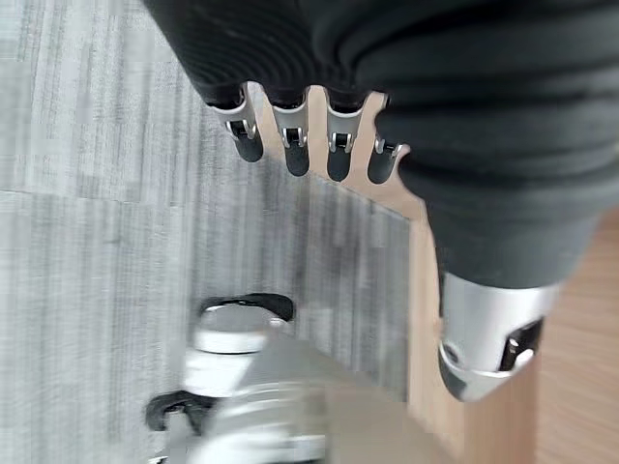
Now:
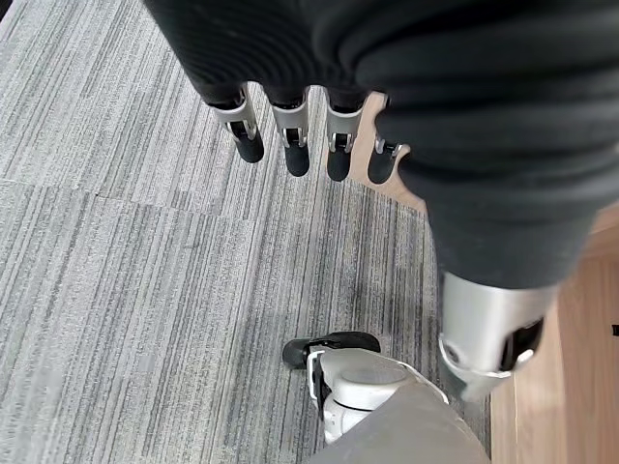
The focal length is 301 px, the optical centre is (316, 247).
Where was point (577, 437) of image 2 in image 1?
hidden
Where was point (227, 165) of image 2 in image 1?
[141, 139]
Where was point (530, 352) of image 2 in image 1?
on the gripper
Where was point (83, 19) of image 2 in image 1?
out of view
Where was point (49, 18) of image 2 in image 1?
out of view
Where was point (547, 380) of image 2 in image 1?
hidden
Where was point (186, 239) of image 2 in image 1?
[103, 232]
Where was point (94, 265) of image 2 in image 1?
out of view
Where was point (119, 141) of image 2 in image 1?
out of view
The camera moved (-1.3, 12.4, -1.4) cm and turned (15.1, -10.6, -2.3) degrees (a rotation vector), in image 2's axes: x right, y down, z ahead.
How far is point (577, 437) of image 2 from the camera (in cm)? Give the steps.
In image 1: hidden, so can't triangulate
Depth by eye: about 51.7 cm
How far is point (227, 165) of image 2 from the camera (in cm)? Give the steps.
In image 1: (141, 139)
Lens distortion: small
Without the rotation = (141, 139) rotated by (-15.1, 10.6, 2.3) degrees = (219, 223)
Parallax in y = 223 - 165 = 58 px
Pixels from centre = 223 - 247 = -24 px
Depth = (focal length * move down - pixels from centre * move ahead) / parallax = (301 * 12.4 - (-24) * (-1.4)) / 58 = (3732.4 - 33.6) / 58 = 3698.8 / 58 = 63.8 cm
